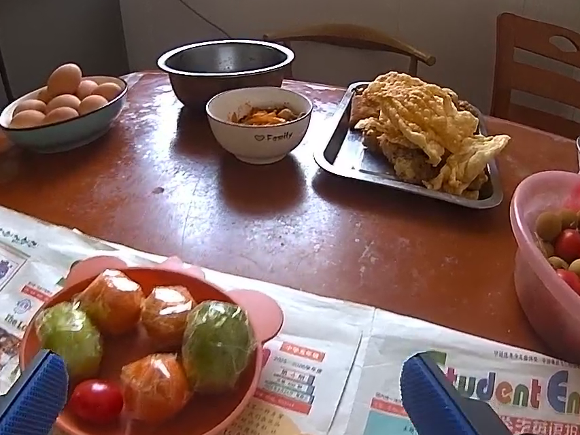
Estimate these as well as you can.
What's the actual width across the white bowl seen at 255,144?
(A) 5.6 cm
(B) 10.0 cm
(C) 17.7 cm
B
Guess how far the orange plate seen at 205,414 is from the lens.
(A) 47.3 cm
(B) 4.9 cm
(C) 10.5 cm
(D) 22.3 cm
D
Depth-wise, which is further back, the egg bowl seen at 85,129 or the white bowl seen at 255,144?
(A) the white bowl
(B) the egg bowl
B
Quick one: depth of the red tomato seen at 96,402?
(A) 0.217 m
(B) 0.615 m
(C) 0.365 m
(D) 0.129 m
A
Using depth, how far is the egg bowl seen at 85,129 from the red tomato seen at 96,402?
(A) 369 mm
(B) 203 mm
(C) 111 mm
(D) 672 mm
A
